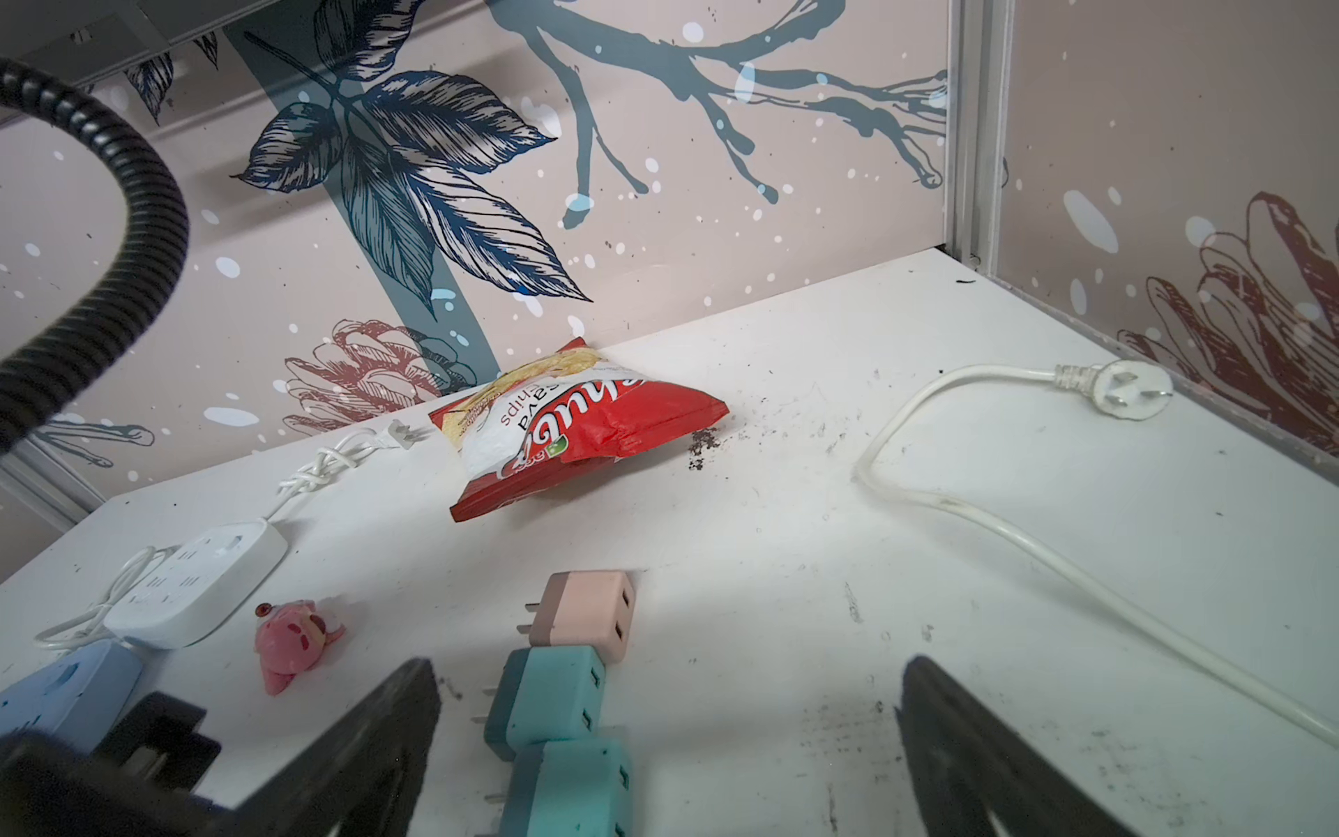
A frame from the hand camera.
**Question:** If a tool must reach the pink pig from the side not facing the blue socket block at (551, 690), is that right or left, from the camera's view?
**Answer:** left

**Question:** If a wiper moved leftward across the whole photo, which would it pass later, the pink pig or the blue socket block at (551, 690)?
**Answer:** the pink pig

